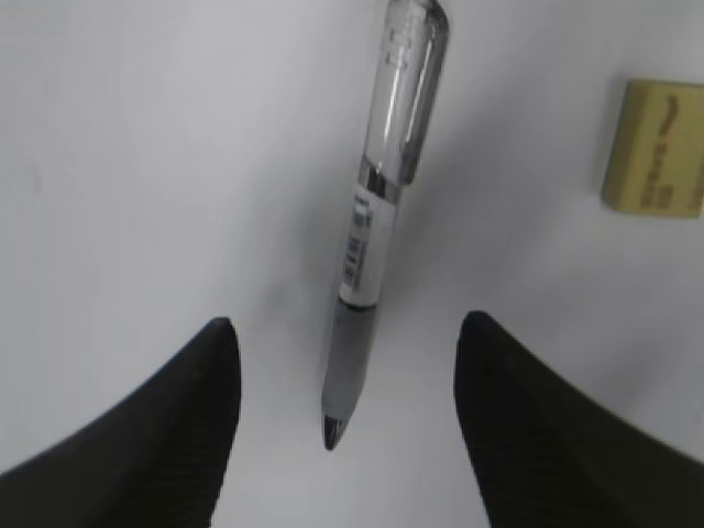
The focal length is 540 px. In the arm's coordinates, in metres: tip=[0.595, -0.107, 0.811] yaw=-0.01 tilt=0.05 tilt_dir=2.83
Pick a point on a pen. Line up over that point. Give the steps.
Pen: pixel (374, 231)
Spot straight below the gripper: (351, 294)
Offset right in the image ≈ 0.006 m
Offset up in the image ≈ 0.019 m
Image right, in the arm's axes = (cos(yaw), sin(yaw)) = (cos(-0.01), sin(-0.01)) = (1.000, -0.010)
Image up, in the arm's axes = (-sin(yaw), cos(yaw)) = (0.010, 1.000)
Move = offset right × image right + offset up × image up = 0.006 × (1.000, -0.010) + 0.019 × (0.010, 1.000) = (0.006, 0.019) m
Goal = tip + move = (0.595, -0.107) + (0.006, 0.019) = (0.601, -0.088) m
Length of the move = √(0.006² + 0.019²) = 0.01992 m
Lined up before the move (within 0.02 m)? 0.01992 < 0.02, so yes
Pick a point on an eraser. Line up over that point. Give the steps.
Eraser: pixel (653, 145)
Spot straight below the gripper: (351, 294)
Offset right in the image ≈ 0.072 m
Offset up in the image ≈ 0.042 m
Image right, in the arm's axes = (cos(yaw), sin(yaw)) = (cos(-0.01), sin(-0.01)) = (1.000, -0.010)
Image up, in the arm's axes = (-sin(yaw), cos(yaw)) = (0.010, 1.000)
Move = offset right × image right + offset up × image up = 0.072 × (1.000, -0.010) + 0.042 × (0.010, 1.000) = (0.072, 0.041) m
Goal = tip + move = (0.595, -0.107) + (0.072, 0.041) = (0.667, -0.066) m
Length of the move = √(0.072² + 0.041²) = 0.083 m
Lined up before the move (within 0.02 m)? 0.083 ≥ 0.02, so no
